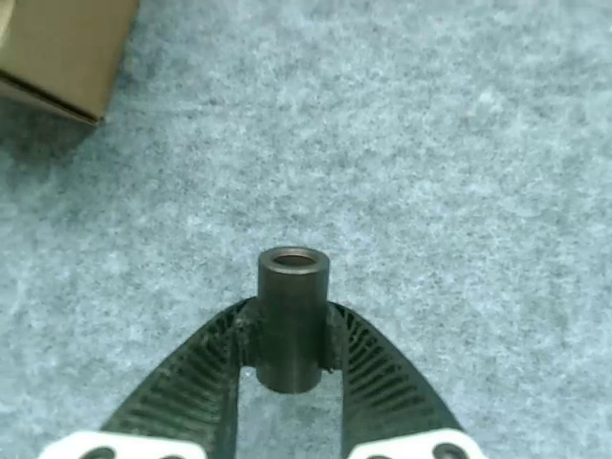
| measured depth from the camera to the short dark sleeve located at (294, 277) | 106 millimeters |
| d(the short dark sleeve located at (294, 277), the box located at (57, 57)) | 97 millimeters |
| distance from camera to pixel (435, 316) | 142 millimeters |
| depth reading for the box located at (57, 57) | 128 millimeters |
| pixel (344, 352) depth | 103 millimeters |
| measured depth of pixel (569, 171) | 140 millimeters |
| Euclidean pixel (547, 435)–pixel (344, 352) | 83 millimeters |
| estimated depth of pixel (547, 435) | 137 millimeters |
